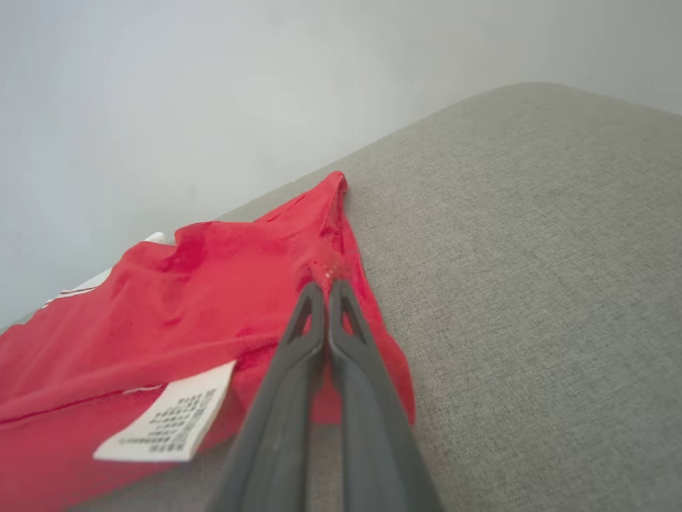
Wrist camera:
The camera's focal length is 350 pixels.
The estimated depth of the point at <185, 257> from the camera is 11.9 inches.
Between the point at <185, 302> and the point at <530, 213>, the one that comes first in depth is the point at <530, 213>.
The point at <37, 235> sits 21.8 inches from the camera.
The direct distance between the point at <368, 277> and the point at <469, 353> works out to 3.1 inches.
